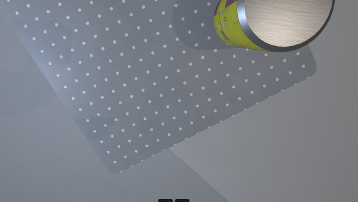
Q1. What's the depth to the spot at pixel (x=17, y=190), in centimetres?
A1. 119.3 centimetres

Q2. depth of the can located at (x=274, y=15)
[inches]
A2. 6.4 inches

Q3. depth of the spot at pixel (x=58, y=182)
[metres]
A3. 1.180 metres

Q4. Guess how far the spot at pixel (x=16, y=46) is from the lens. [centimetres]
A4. 101.5 centimetres

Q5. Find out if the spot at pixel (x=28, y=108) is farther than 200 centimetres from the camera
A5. Nope

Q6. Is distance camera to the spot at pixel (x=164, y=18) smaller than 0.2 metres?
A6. Nope

